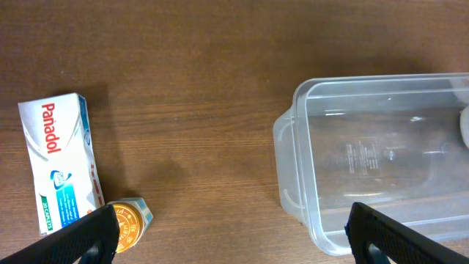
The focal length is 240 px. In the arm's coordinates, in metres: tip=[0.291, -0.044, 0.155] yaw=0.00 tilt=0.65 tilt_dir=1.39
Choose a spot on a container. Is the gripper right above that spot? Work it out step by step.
Container: at (371, 149)
Spot straight below the gripper: (213, 190)
Gap right in the picture ≈ 0.195 m
Gap up in the picture ≈ 0.050 m
Picture right, in the arm's axes = (cos(yaw), sin(yaw)) = (cos(0.00), sin(0.00)) = (1.000, 0.000)
Picture up, in the arm's axes = (-sin(yaw), cos(yaw)) = (0.000, 1.000)
Move = gap right × picture right + gap up × picture up = 0.195 × (1.000, 0.000) + 0.050 × (0.000, 1.000) = (0.195, 0.050) m
Target = tip + move = (0.291, -0.044) + (0.195, 0.050) = (0.486, 0.006) m
Length of the move = √(0.195² + 0.050²) = 0.201 m
Lined up (within 0.02 m)? 0.201 ≥ 0.02, so no
